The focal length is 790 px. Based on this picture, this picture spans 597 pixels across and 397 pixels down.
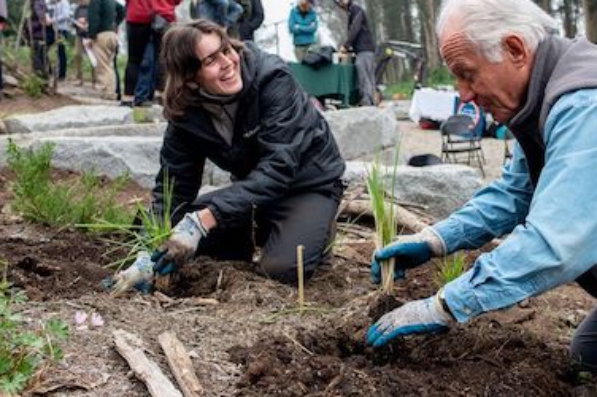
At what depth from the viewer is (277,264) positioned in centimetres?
355

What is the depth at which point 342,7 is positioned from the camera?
1164 cm

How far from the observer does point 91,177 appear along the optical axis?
421 centimetres

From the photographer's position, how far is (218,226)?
11.0 ft

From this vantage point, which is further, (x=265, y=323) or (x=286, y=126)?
(x=286, y=126)

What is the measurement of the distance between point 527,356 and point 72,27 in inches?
577

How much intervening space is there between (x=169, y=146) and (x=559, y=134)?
2.10 m

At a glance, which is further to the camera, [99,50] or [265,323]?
[99,50]

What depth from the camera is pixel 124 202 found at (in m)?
5.09

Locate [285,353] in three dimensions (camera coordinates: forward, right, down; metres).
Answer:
(2.52, -0.04, 0.48)

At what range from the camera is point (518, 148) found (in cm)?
264

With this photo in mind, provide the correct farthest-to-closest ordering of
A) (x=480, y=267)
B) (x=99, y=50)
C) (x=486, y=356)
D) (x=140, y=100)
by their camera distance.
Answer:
(x=99, y=50) → (x=140, y=100) → (x=486, y=356) → (x=480, y=267)

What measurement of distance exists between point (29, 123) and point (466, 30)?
5.80m

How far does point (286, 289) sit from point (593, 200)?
1.67m

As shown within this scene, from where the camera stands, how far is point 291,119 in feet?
11.6

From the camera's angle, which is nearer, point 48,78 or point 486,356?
point 486,356

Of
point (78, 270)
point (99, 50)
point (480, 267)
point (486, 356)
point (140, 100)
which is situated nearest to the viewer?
point (480, 267)

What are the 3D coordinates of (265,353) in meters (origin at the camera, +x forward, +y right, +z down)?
(2.50, -0.10, 0.48)

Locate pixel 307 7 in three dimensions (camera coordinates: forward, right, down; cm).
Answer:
(1231, 14, -301)

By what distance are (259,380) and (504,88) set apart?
1.11 m

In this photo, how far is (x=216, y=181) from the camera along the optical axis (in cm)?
598

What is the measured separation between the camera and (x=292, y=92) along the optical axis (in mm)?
3593

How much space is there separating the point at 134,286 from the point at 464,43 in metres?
1.73
